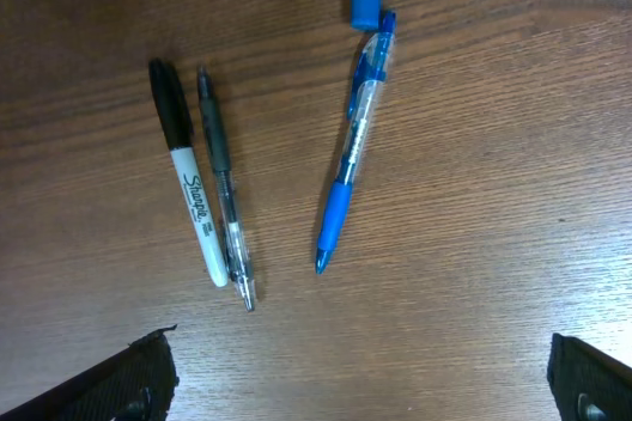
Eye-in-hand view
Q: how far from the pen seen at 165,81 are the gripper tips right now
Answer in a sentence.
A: The pen seen at 165,81 lies roughly 196mm from the fingertips.
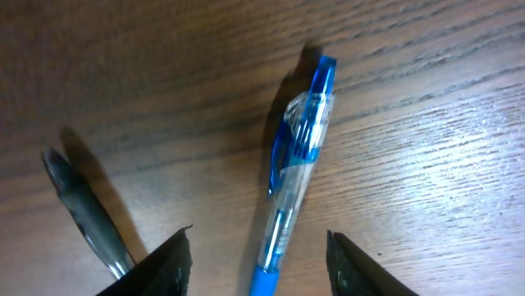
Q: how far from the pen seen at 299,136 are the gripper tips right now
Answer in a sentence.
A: The pen seen at 299,136 lies roughly 41mm from the fingertips.
